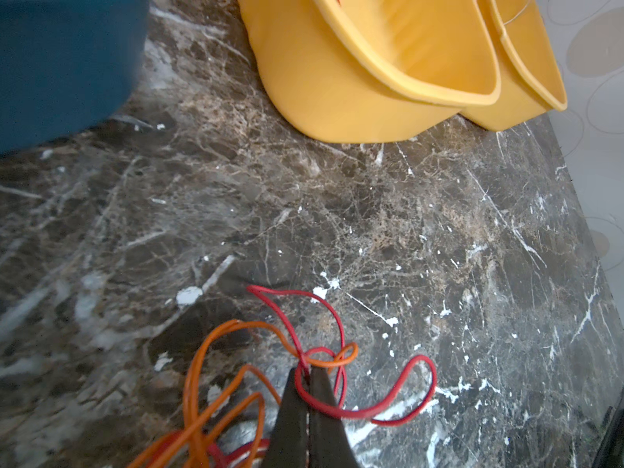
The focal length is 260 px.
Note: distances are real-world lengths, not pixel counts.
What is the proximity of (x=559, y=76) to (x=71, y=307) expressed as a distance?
453 mm

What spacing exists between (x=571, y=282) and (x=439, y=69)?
350 mm

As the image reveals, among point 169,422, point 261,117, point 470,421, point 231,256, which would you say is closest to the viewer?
point 169,422

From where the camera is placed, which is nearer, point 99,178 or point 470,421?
point 99,178

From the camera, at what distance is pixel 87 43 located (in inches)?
2.34

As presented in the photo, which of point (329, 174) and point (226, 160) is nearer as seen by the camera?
point (226, 160)

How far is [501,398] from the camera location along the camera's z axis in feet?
0.689

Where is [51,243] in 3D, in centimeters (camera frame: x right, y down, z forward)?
(-8.7, 0.3, 8.5)

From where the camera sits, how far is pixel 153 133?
0.111m

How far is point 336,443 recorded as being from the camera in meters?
0.063

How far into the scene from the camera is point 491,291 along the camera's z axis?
0.239 meters

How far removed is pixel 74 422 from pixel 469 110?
13.78 inches

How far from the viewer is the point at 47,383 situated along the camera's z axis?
0.256 ft

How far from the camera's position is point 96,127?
0.328 ft

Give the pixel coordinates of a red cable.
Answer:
(434, 376)

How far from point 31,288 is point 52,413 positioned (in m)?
0.037

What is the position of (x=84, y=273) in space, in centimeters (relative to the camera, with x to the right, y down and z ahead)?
(-7.9, 1.3, 8.9)

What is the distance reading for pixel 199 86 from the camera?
0.128 m
